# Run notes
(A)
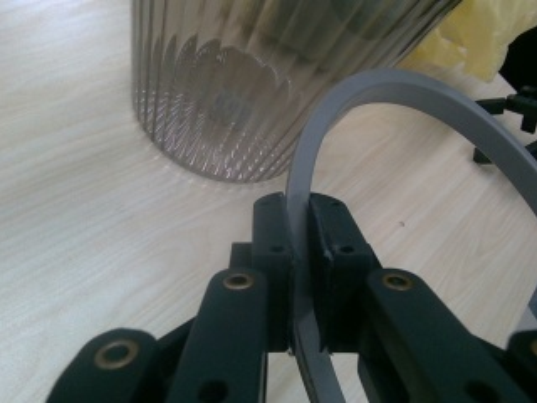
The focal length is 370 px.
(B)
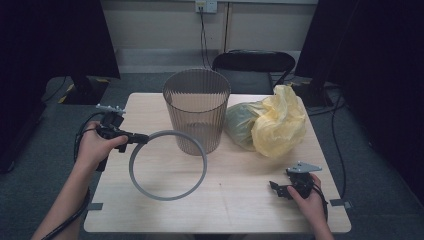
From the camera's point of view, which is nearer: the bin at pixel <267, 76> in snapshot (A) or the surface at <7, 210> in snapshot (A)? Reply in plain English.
Pretty sure it's the bin at pixel <267, 76> in snapshot (A).
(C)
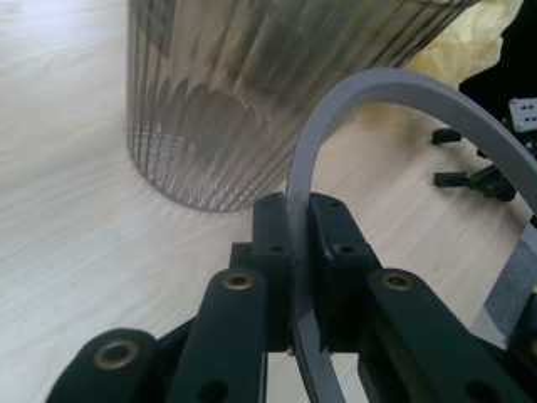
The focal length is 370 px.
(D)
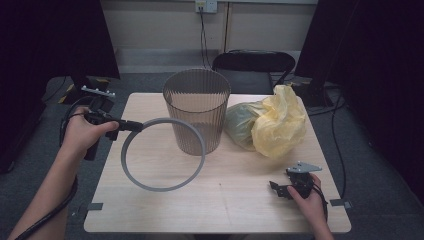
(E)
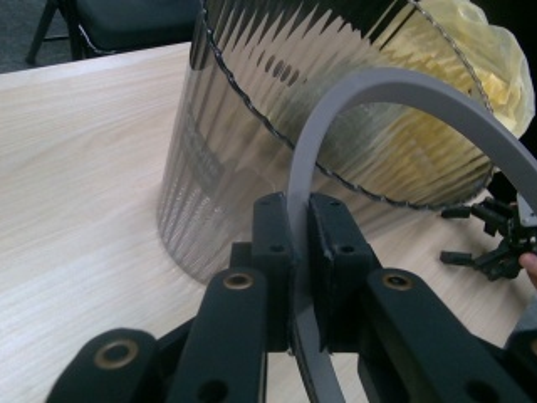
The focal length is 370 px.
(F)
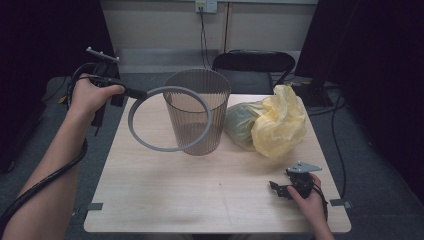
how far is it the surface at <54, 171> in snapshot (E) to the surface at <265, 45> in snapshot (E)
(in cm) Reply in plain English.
25.0 centimetres
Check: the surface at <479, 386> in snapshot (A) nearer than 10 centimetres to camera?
yes
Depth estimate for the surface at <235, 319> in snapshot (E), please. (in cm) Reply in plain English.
Maybe 6.1 centimetres.
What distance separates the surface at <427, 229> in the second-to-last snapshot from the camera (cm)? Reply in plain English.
Estimated at 55.5 centimetres.
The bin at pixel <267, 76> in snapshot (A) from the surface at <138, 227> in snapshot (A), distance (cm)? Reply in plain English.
I'd say 14.3 centimetres.
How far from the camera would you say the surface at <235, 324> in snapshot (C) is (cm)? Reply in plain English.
6.0 centimetres from the camera.
